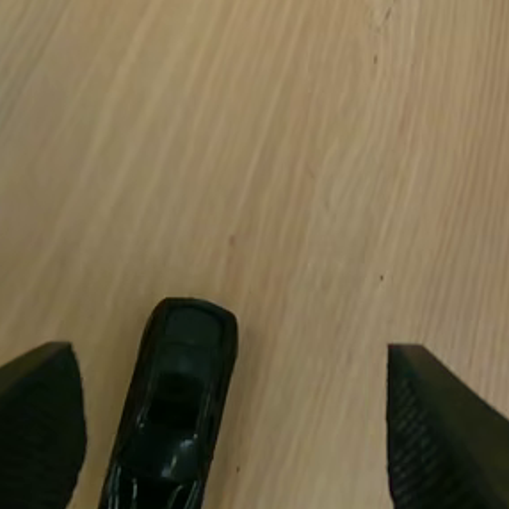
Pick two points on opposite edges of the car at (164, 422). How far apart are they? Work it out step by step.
Real size: about 2.7 cm
Edge pixels: (123, 412), (218, 435)
Apparent size = sqrt((218 - 123)^2 + (435 - 412)^2) = 98 px
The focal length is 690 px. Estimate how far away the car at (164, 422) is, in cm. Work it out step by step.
Distance = focal length * real size / apparent size = 690 * 2.7 / 98 = 19.0 cm
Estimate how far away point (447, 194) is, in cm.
25.5
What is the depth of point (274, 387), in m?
0.216
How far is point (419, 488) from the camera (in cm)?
9.7
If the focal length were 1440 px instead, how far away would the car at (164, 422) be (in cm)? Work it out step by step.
Distance = focal length * real size / apparent size = 1440 * 2.7 / 98 = 39.7 cm
